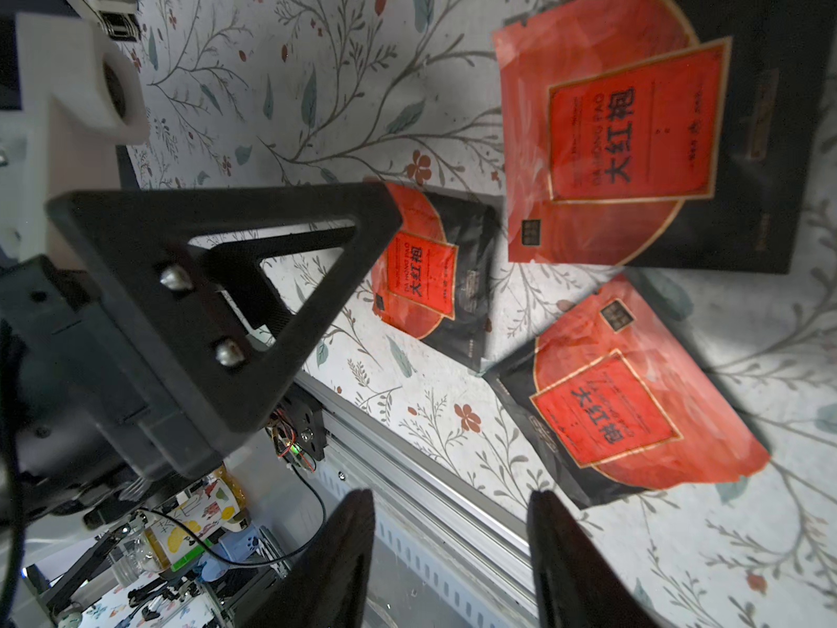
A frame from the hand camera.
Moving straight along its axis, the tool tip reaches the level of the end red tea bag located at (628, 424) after 1.8 inches.
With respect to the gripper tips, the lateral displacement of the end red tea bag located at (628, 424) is 2.8 inches right.
